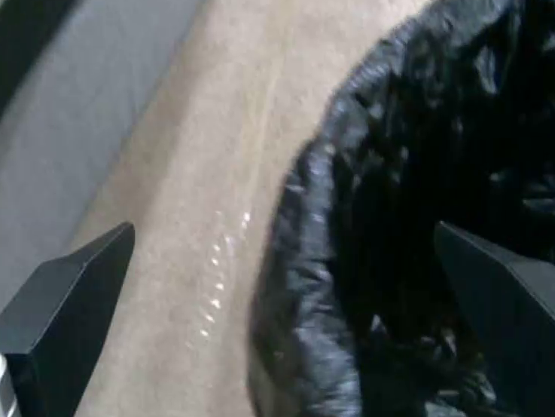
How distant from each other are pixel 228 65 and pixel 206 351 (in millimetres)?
372

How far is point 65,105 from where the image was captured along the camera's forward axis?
1.217 ft

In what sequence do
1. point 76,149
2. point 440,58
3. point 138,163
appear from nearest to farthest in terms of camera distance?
point 440,58 < point 76,149 < point 138,163

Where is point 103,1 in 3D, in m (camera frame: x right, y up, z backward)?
(-0.192, 0.171, -0.399)

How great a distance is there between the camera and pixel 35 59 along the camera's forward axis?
1.015ft

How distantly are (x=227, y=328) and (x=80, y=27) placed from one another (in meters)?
0.283

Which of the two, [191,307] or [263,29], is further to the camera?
[263,29]

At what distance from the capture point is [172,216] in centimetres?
47.8

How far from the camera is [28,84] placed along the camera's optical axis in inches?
12.06

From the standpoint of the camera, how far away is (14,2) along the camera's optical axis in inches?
9.77

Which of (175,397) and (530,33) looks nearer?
(530,33)

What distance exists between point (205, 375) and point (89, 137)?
0.249 metres

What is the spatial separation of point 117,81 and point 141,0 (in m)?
0.089

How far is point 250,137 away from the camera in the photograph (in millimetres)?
542

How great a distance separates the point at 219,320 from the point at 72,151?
0.218 meters

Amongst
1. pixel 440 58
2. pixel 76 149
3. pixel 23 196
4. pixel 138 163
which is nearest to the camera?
pixel 440 58

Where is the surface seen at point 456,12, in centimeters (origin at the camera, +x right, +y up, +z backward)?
(9.2, 7.5, -19.8)

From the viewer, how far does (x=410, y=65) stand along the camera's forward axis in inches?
7.60

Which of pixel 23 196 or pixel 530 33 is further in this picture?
pixel 23 196

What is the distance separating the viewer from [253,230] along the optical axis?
0.467 m

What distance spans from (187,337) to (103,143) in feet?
0.715

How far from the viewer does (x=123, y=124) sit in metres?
0.501

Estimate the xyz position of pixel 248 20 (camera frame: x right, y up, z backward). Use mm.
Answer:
(-55, 256, -680)
